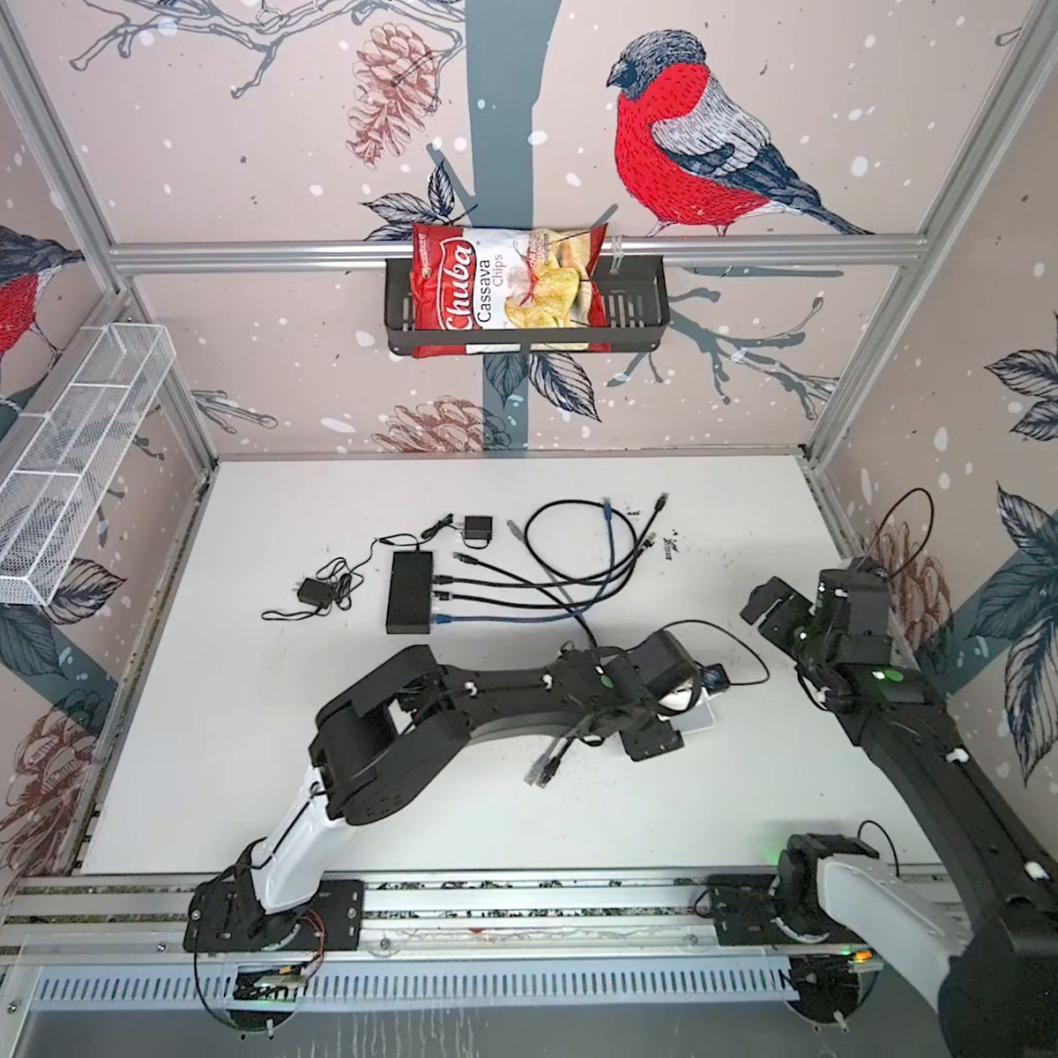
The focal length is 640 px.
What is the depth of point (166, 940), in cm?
73.0
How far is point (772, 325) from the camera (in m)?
1.089
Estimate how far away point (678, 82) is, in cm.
83.3
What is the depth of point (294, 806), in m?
0.571
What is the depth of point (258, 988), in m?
0.714
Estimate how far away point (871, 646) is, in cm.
63.4
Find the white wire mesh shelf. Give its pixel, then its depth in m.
(63, 462), 0.808 m
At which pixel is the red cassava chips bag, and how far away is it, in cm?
(460, 277), 90.7 cm
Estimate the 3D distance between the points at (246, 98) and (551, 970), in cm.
112.0
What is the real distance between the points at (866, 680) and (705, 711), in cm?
30.7
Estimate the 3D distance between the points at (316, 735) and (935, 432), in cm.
96.8
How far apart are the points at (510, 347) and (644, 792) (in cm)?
63.6
